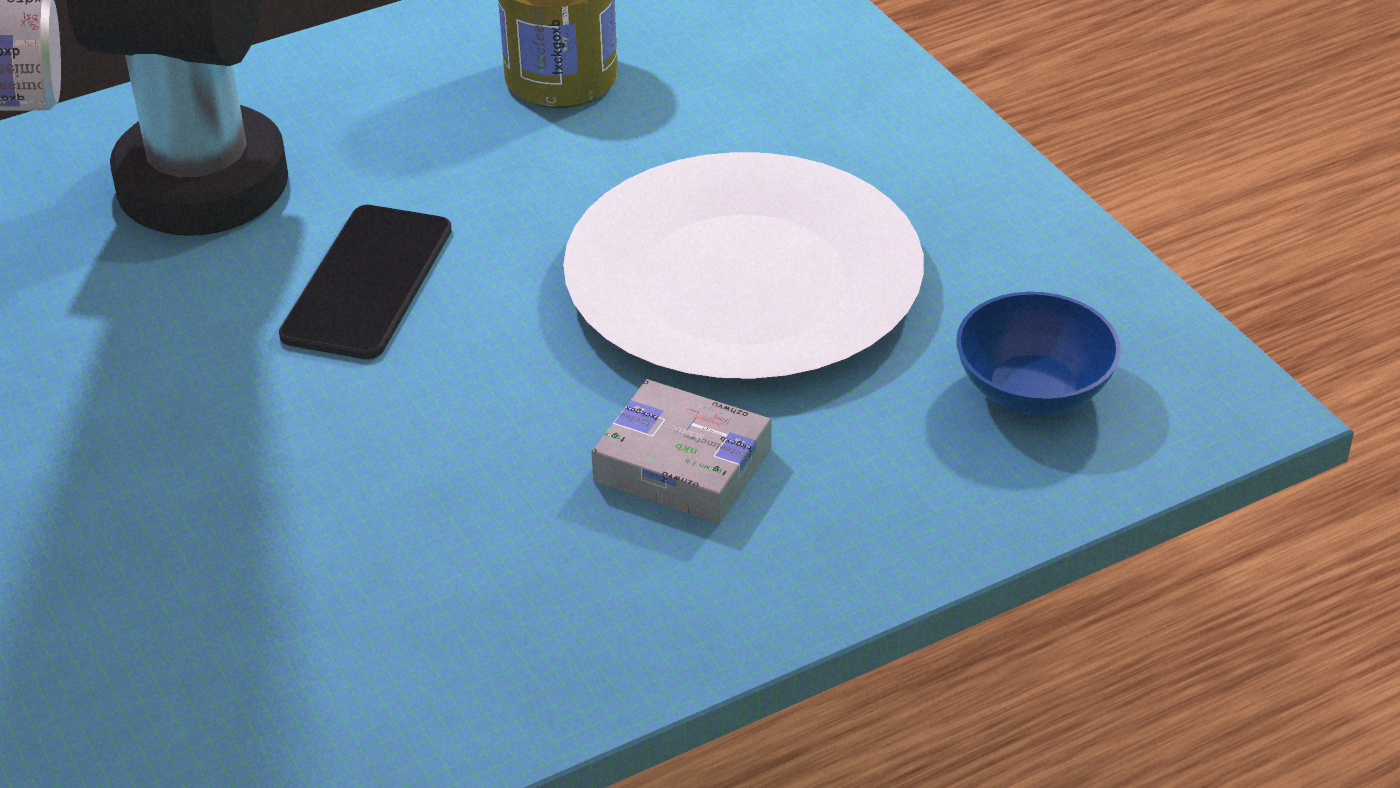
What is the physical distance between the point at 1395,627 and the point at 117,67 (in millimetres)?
1322

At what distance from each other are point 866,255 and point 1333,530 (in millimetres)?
983

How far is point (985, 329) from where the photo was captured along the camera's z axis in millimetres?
1579

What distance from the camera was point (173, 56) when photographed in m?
1.625

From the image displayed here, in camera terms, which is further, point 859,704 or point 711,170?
point 859,704

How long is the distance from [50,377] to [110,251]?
0.135 metres

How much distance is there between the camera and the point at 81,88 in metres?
2.046

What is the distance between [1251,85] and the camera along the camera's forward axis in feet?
9.978

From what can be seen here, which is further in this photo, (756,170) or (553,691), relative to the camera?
(756,170)

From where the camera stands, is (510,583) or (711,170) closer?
(510,583)

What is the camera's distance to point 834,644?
4.608 feet

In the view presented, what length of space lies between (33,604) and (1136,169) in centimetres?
179.0

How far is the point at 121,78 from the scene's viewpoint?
2059 mm

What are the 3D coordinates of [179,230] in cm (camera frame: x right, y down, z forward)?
(-36.9, -11.6, 169.5)

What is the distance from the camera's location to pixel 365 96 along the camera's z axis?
5.994 feet

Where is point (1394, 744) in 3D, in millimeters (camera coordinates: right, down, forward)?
(651, 328, 2242)

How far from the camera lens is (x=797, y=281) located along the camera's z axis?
1.648 meters
